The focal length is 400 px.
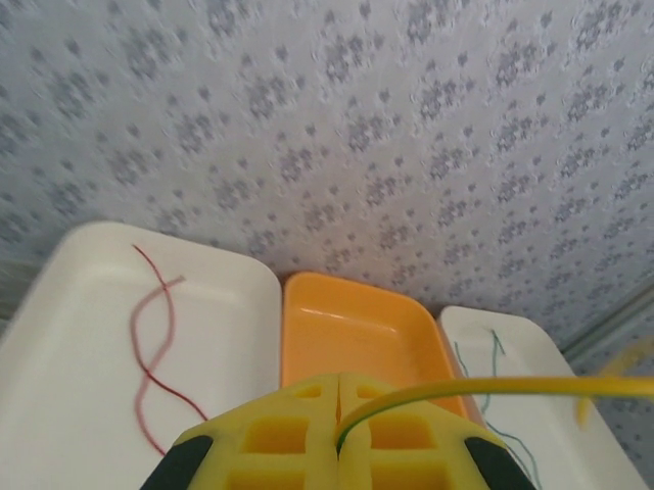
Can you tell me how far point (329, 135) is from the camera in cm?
44.9

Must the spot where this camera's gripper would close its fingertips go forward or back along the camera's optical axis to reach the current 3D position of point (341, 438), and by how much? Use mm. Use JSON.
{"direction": "back", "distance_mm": 27}

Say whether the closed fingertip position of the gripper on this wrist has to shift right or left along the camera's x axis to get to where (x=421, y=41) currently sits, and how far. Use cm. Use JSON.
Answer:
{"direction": "right", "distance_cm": 8.7}

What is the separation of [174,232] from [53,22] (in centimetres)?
24.7

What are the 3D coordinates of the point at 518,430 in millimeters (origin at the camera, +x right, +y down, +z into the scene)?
(295, 292, 628)

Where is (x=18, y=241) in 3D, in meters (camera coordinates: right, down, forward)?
(-0.384, -0.005, 0.486)

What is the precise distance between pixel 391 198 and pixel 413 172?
0.045m

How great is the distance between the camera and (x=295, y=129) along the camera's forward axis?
0.439 metres

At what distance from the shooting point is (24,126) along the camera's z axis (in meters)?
0.394

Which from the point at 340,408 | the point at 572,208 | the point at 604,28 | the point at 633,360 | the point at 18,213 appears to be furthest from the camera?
the point at 633,360

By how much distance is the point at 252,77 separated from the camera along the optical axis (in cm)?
39.4

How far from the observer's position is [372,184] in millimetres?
504

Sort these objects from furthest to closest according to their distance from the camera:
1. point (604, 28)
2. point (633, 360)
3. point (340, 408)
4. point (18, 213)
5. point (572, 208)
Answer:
point (633, 360) > point (572, 208) > point (18, 213) > point (604, 28) > point (340, 408)

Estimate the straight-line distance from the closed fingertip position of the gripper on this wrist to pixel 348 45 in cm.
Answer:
37.3

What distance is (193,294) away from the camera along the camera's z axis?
548 millimetres

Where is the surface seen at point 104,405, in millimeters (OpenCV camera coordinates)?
(-233, 164, 407)

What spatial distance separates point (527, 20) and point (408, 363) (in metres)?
0.473

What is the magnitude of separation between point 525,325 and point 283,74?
0.608m

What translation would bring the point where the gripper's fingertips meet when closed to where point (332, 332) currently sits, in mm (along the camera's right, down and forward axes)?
(0, 95, 511)

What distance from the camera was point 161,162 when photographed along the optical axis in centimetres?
44.3

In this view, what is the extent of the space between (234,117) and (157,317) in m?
0.266

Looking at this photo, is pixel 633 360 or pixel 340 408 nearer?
pixel 340 408

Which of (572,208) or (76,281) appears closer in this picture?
(76,281)

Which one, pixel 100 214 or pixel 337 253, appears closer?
pixel 100 214

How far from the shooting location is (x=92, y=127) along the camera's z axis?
40.5 centimetres

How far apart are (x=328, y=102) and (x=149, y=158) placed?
20.5cm

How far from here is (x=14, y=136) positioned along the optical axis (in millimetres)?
400
